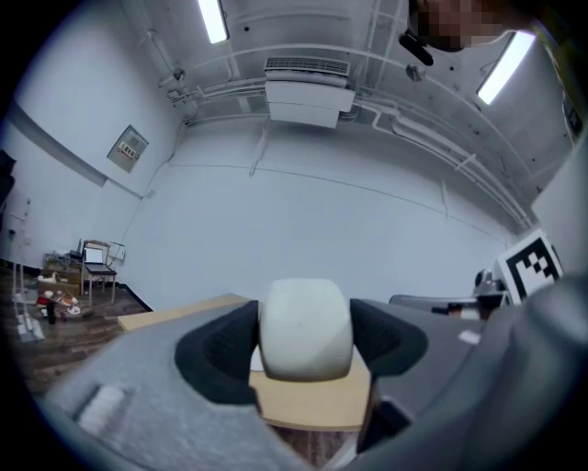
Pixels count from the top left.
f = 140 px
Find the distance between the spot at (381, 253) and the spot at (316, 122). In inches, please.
69.5 in
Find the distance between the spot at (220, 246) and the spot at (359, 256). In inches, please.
56.0 in
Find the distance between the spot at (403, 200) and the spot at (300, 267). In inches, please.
59.1 in
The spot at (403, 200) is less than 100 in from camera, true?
Yep
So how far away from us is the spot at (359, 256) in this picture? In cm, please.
129.7 cm
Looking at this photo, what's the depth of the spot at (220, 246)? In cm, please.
134.5 cm
